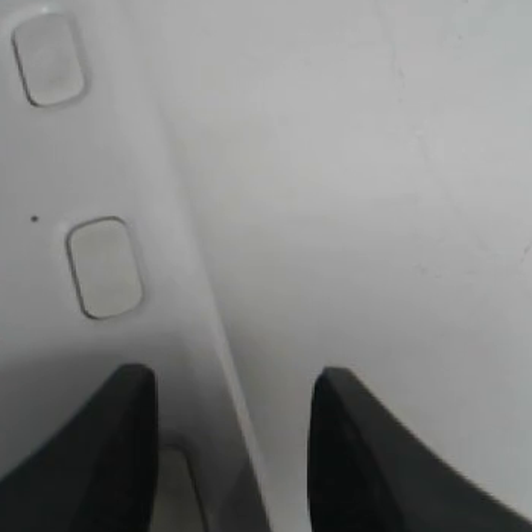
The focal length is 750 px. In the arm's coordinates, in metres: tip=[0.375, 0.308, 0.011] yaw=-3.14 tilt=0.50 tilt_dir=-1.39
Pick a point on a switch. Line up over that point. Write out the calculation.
Switch: pixel (180, 505)
Going straight down, the gripper lands at: (234, 460)
Offset right in the image ≈ -0.008 m
Offset up in the image ≈ -0.007 m
Image right, in the arm's axes = (cos(yaw), sin(yaw)) = (cos(-3.14), sin(-3.14)) = (-1.000, -0.002)
Image up, in the arm's axes = (-sin(yaw), cos(yaw)) = (0.002, -1.000)
Move = offset right · image right + offset up · image up = -0.008 · (-1.000, -0.002) + (-0.007) · (0.002, -1.000) = (0.008, 0.007) m
Target = tip + move = (0.375, 0.308) + (0.008, 0.007) = (0.383, 0.315) m
Distance to move = √(0.008² + 0.007²) = 0.011 m
Lined up before the move (within 0.02 m)? 0.011 < 0.02, so yes
